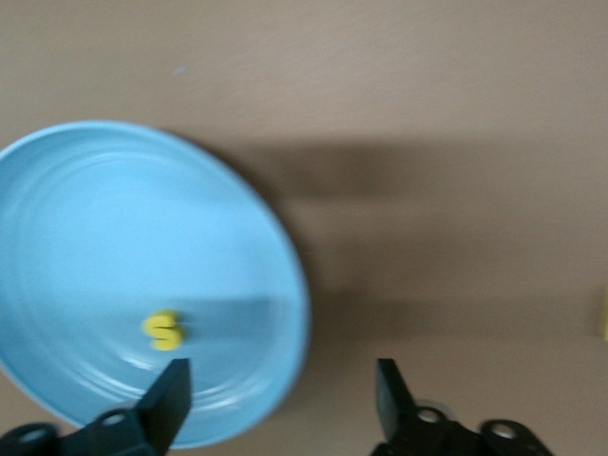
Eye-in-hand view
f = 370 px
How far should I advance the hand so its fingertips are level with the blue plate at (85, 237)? approximately 48 mm
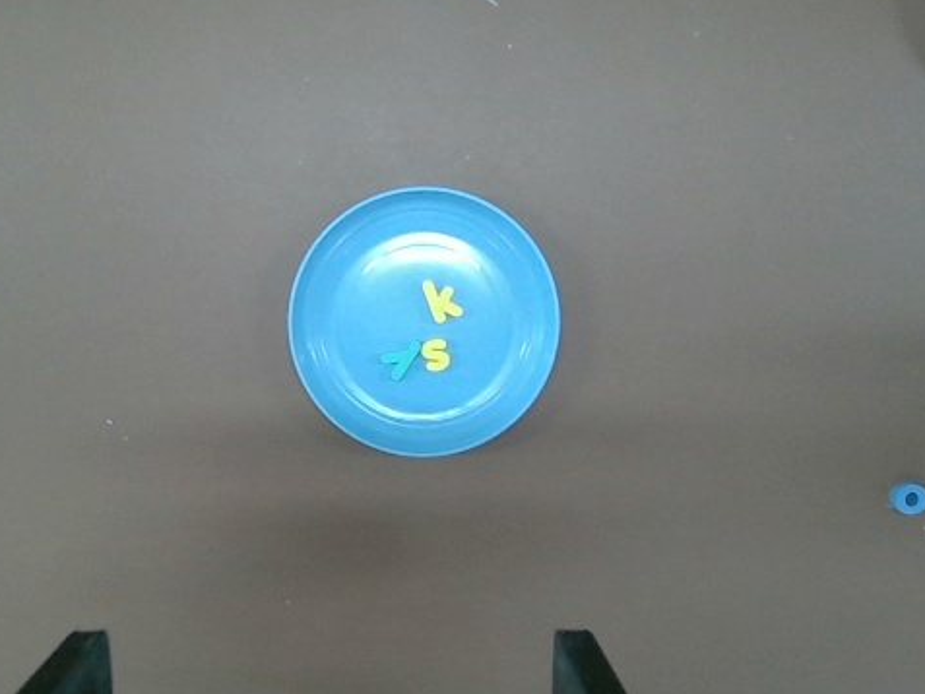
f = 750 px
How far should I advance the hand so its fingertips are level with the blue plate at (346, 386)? approximately 407 mm
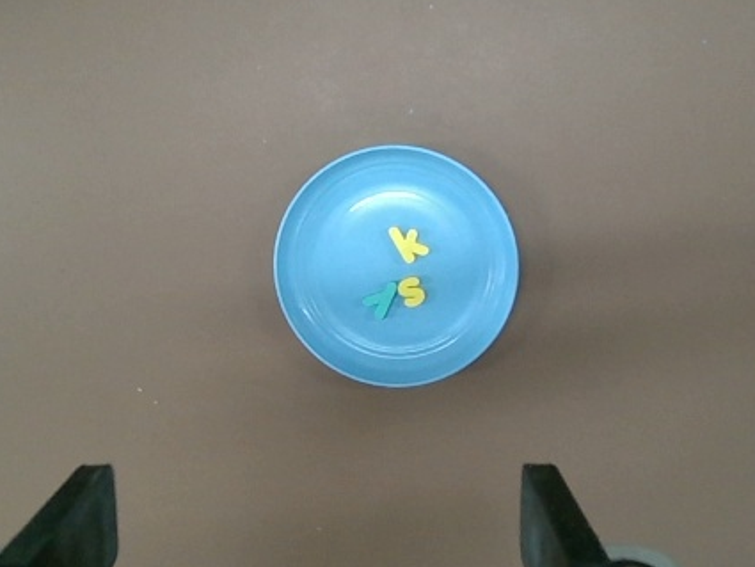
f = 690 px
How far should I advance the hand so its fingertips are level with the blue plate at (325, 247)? approximately 413 mm
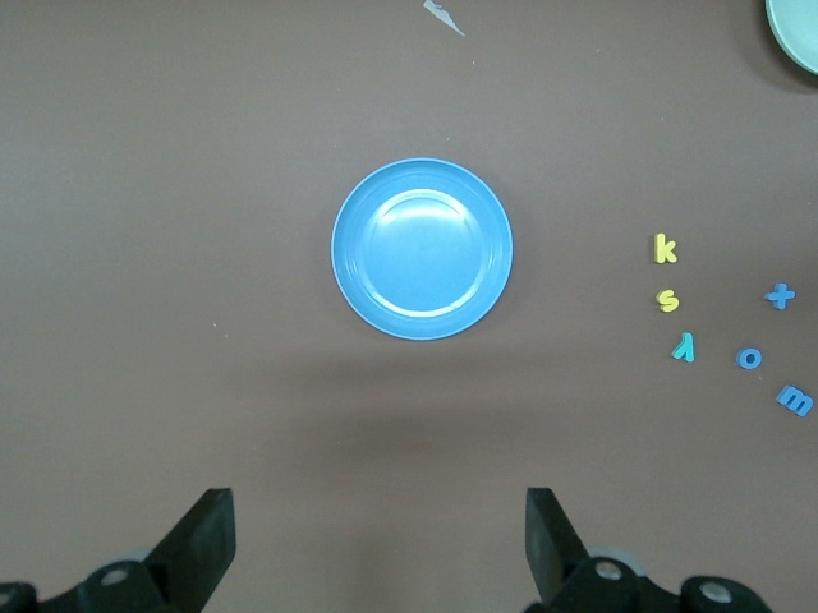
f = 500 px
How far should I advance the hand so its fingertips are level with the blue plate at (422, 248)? approximately 402 mm
